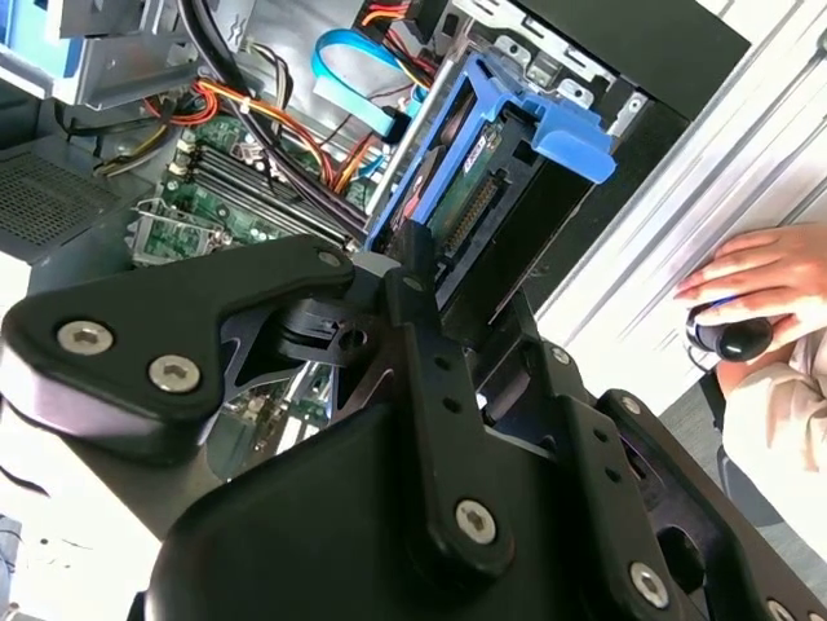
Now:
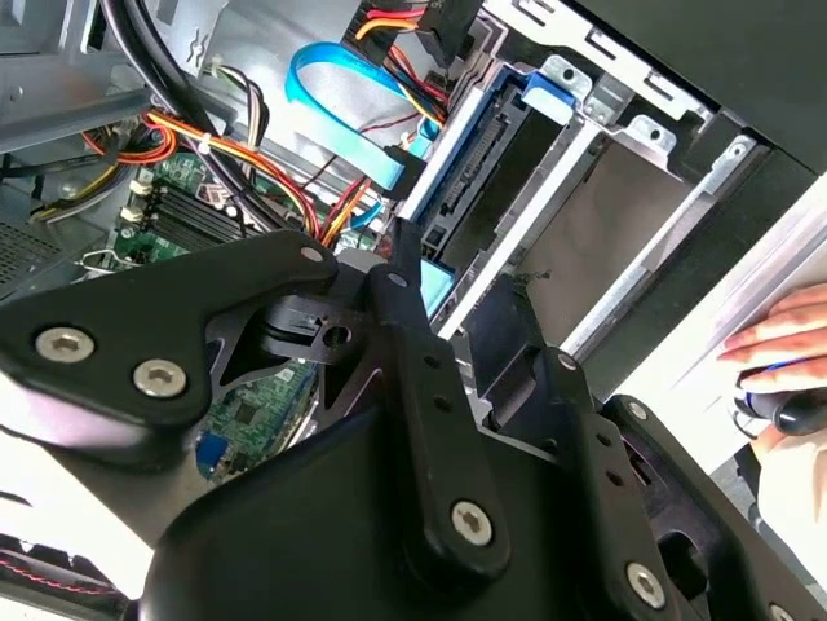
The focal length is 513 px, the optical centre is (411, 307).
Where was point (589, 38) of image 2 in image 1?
[524, 23]
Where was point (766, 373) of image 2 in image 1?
[712, 309]
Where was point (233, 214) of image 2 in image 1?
[261, 168]
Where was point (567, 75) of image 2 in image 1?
[513, 50]
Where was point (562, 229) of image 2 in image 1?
hidden
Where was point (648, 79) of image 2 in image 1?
[566, 52]
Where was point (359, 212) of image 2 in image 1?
[364, 166]
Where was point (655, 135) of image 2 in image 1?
[578, 93]
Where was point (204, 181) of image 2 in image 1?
[238, 141]
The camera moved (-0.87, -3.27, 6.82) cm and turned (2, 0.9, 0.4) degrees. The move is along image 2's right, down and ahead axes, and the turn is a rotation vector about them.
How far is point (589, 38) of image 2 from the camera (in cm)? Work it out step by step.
In image 1: (524, 23)
Lens distortion: small
With the camera's turn undone = (524, 23) rotated by (-2, -0.9, -0.4) degrees = (512, 46)
Shift in x = 512 - 589 = -77 px
Pixels from centre = 512 - 411 = 101 px
Depth = (focal length * move right - pixels from centre * move ahead) / shift = (513 * (-0.87) - 101 * 6.82) / (-77) = (-446.31 - 688.82) / (-77) = -1135.13 / (-77) = 14.7 cm
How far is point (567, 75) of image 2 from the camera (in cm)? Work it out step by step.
In image 1: (513, 50)
Lens distortion: small
With the camera's turn undone = (513, 50) rotated by (-2, -0.9, -0.4) degrees = (501, 72)
Shift in x = 501 - 567 = -66 px
Pixels from centre = 501 - 411 = 90 px
Depth = (focal length * move right - pixels from centre * move ahead) / shift = (513 * (-0.87) - 90 * 6.82) / (-66) = (-446.31 - 613.8) / (-66) = -1060.11 / (-66) = 16.1 cm
